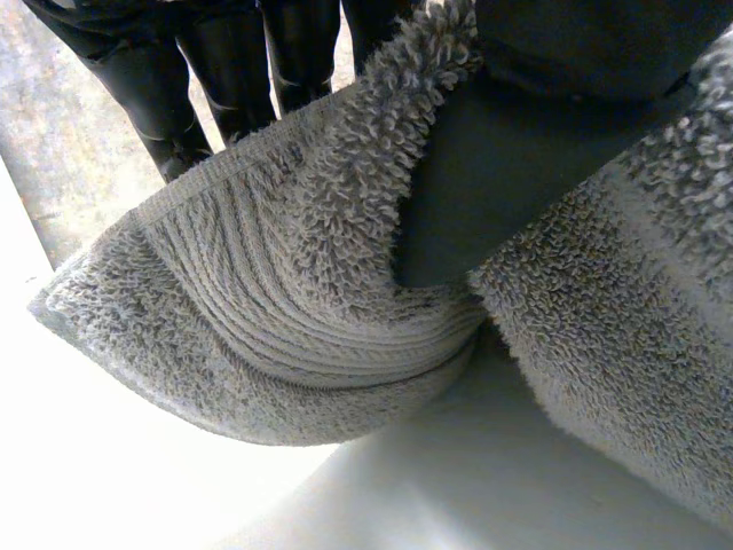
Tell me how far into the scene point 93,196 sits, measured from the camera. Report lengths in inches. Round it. ~27 in
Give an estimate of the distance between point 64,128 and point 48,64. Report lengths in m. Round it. ~0.08 m
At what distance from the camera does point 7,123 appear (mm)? ~626 mm
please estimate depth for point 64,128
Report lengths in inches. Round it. ~25 in
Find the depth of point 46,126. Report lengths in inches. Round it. ~25 in
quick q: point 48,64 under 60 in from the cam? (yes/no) yes
